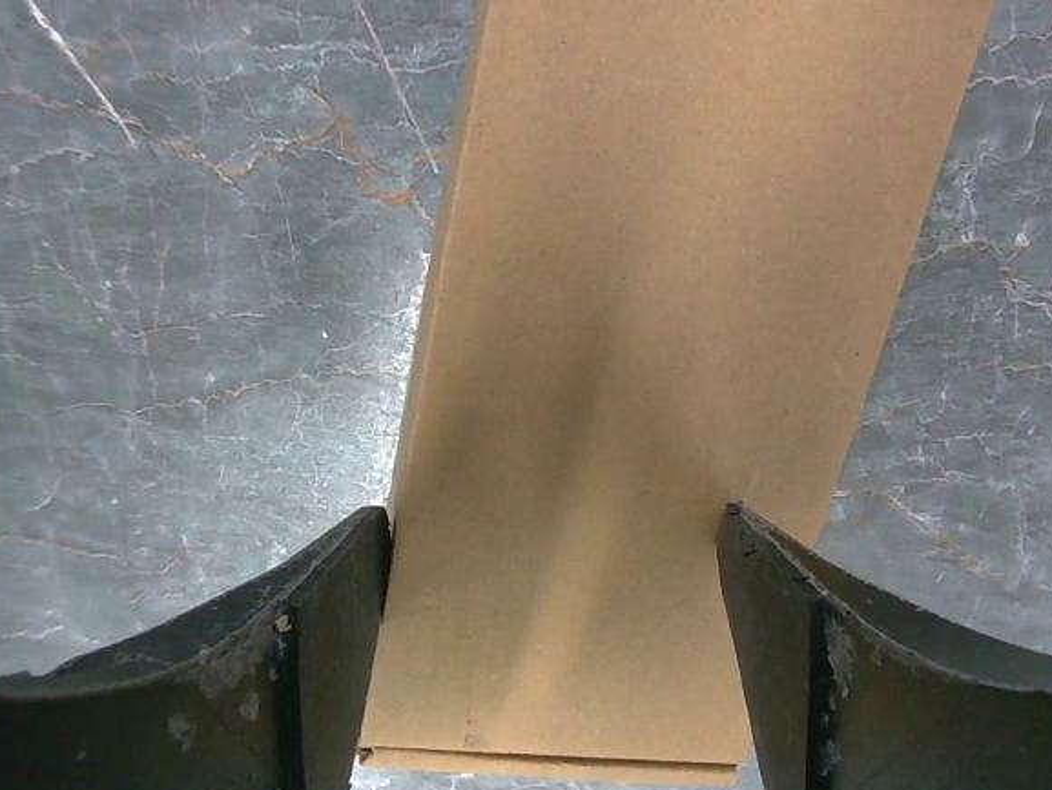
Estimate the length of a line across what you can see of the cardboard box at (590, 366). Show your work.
Physical size ≈ 9.0 cm
Edge pixels: (421, 336), (857, 414)
Size in the image = sqrt((857 - 421)^2 + (414 - 336)^2) = 443 px
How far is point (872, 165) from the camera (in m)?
0.136
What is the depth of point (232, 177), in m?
0.202
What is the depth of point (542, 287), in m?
0.134
